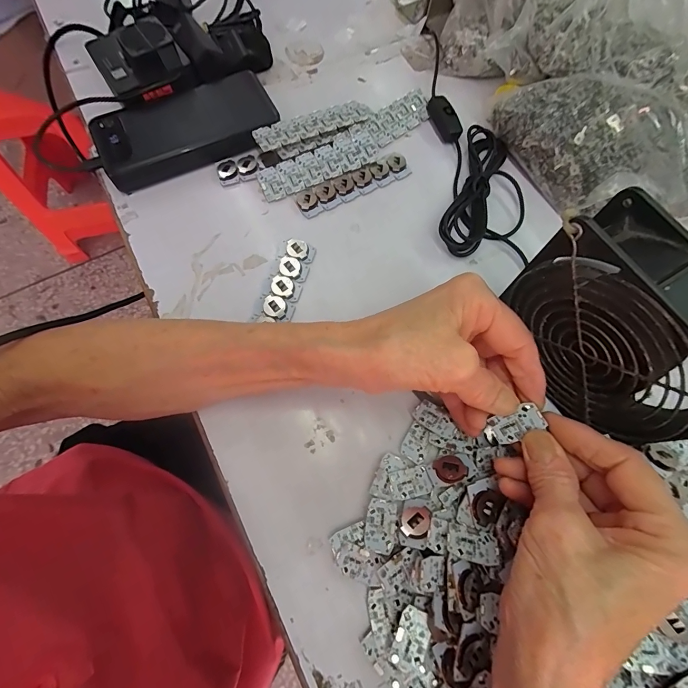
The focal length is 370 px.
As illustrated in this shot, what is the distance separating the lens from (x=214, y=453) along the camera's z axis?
24.7cm

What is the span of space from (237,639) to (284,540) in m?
0.14

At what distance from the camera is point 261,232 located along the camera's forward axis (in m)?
0.31

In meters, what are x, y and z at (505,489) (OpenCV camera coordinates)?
(0.090, 0.080, 0.202)

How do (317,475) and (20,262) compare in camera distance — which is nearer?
(317,475)

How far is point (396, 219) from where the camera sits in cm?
31.5

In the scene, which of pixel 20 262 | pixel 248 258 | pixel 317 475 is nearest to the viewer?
pixel 317 475

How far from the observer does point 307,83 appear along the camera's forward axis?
371 millimetres

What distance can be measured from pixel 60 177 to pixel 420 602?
5.462ft

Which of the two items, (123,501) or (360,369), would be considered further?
(123,501)

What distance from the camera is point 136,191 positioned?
0.32m

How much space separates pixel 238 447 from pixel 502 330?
0.599 feet

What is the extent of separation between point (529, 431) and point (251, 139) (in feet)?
1.06

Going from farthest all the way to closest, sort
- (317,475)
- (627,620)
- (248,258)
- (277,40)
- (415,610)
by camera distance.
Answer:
(277,40), (248,258), (317,475), (415,610), (627,620)

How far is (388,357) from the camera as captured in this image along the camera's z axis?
0.597ft

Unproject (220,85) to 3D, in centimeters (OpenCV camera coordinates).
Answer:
(-11.5, -24.1, 33.9)

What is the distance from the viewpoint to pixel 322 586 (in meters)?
0.22

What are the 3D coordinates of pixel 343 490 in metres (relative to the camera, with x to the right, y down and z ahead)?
(0.000, 0.096, 0.239)

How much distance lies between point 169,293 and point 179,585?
241 mm

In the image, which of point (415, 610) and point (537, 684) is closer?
point (537, 684)

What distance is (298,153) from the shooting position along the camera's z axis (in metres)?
0.32

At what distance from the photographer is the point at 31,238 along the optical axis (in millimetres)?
1305

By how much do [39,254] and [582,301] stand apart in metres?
1.64
